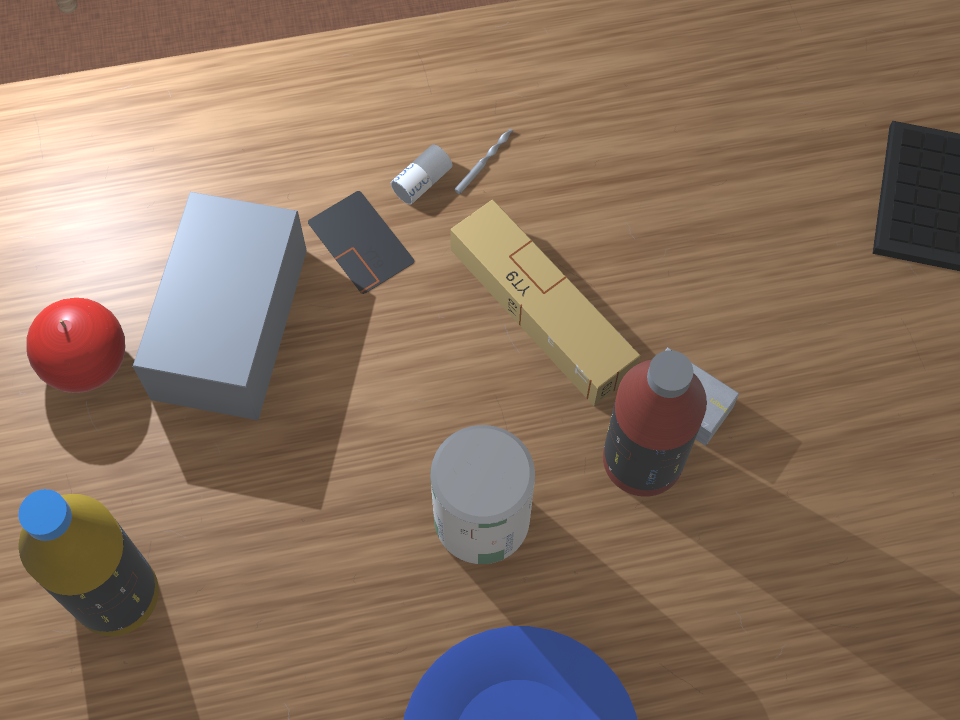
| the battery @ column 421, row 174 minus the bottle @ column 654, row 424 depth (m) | 0.208 |
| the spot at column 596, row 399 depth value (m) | 1.123 |
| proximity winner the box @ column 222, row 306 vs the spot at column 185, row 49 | box @ column 222, row 306 |
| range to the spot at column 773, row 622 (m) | 1.064 |
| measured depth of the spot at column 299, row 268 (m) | 1.175 |
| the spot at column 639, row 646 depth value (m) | 1.056 |
